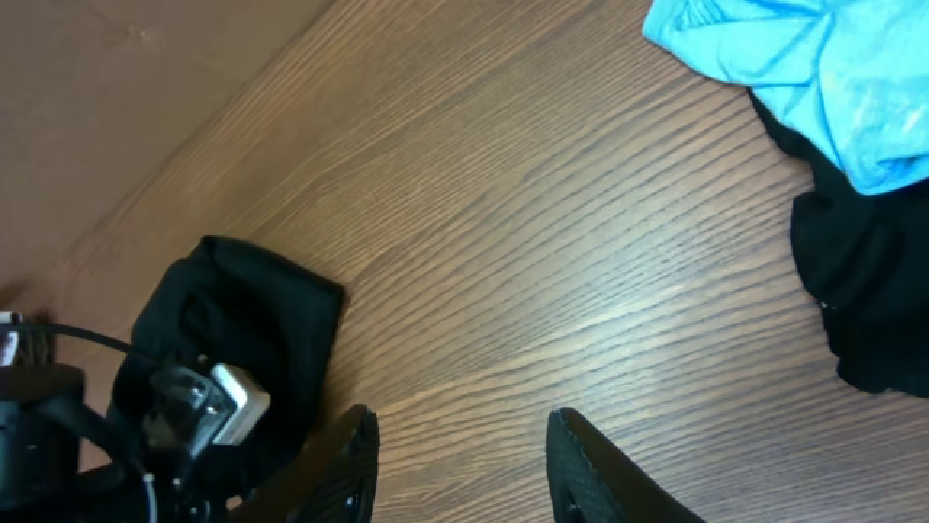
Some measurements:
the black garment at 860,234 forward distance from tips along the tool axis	14.8 centimetres.
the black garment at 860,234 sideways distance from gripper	20.0 centimetres to the right.
